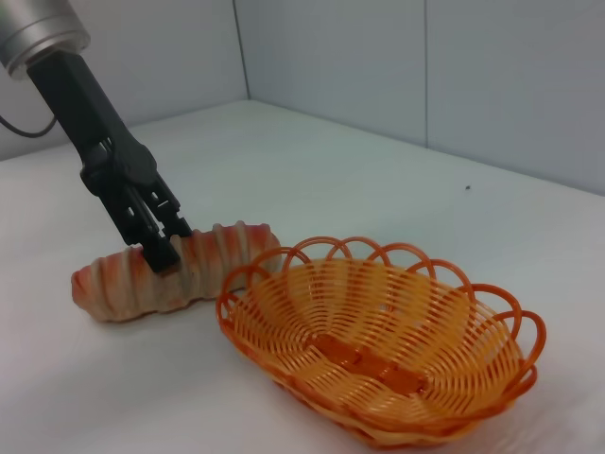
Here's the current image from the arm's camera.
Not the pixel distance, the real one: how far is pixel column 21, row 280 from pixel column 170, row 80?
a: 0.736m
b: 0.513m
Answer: b
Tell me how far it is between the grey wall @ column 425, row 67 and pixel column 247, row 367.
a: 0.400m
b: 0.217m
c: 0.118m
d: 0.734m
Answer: a
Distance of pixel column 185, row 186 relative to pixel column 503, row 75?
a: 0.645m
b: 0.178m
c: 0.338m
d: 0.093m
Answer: c
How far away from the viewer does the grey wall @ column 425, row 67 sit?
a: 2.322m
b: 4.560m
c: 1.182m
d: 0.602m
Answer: d
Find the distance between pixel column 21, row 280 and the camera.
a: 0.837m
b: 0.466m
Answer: b
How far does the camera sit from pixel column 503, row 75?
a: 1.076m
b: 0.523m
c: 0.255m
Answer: b
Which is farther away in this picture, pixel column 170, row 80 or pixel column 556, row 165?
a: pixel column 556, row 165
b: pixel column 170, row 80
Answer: b
